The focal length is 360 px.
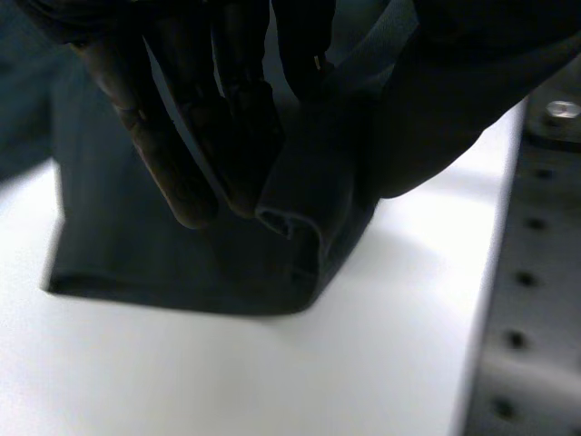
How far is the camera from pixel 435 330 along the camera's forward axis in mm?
211

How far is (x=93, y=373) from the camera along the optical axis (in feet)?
0.74

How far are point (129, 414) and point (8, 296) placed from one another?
131mm

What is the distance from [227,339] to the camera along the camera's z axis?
8.87 inches

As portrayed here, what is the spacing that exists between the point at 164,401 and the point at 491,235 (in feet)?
0.75

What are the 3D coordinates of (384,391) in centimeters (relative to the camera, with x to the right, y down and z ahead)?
(5.3, 9.7, 20.1)

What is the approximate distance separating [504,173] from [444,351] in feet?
0.43

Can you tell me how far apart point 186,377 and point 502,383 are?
18.0 cm

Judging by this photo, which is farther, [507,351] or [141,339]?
[141,339]

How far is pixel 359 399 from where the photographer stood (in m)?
0.20

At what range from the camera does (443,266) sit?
22.6 centimetres

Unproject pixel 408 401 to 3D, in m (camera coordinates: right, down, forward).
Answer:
(0.065, 0.100, 0.197)

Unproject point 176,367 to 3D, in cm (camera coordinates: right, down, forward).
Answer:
(-7.2, 9.2, 22.2)

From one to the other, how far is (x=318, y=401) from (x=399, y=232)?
0.386 ft

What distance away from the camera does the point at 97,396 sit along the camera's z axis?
220 millimetres

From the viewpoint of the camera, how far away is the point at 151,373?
0.22 metres

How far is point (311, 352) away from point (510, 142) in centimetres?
20.4

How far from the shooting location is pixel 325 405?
202mm

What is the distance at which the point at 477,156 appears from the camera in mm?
255
